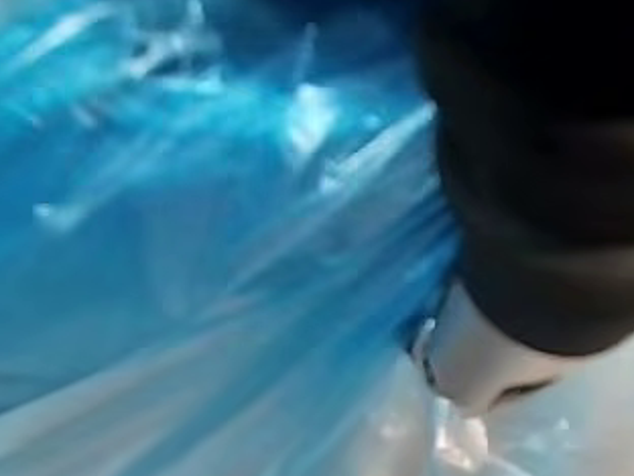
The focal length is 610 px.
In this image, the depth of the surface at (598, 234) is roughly 69 mm.
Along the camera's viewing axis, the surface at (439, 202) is 104 mm out.
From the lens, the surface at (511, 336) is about 91 mm away.
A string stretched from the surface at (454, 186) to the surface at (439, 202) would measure 25 mm.
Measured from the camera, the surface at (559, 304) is 79 mm away.
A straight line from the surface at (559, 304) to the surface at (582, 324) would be 7 mm long.
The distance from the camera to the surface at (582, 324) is 82 mm.
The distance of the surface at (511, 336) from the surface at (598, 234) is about 27 mm.
